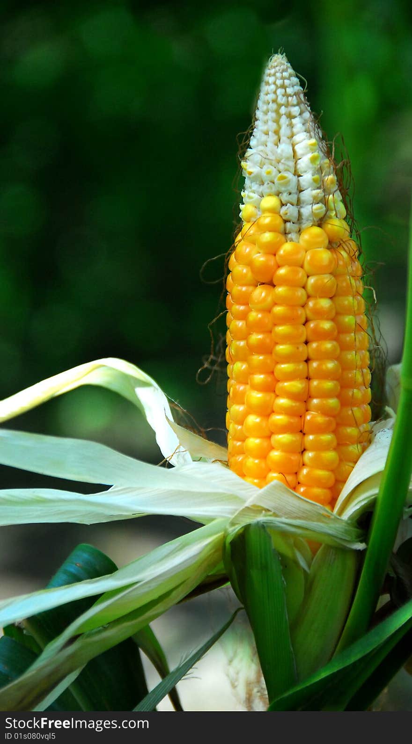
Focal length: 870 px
[INFO] the corn cob vs the spot at pixel <396, 474> farther: the corn cob
[INFO] distance camera to the green leaf at <264, 603>: 0.266 meters
[INFO] depth of the spot at pixel <304, 309>: 0.291 meters
[INFO] the spot at pixel <291, 200> depth from viewpoint: 0.292 meters
[INFO] the green leaf at <264, 603> distance from the corn cob at <293, 307>: 0.096 meters
[INFO] range to the spot at pixel <293, 426>: 0.293 meters
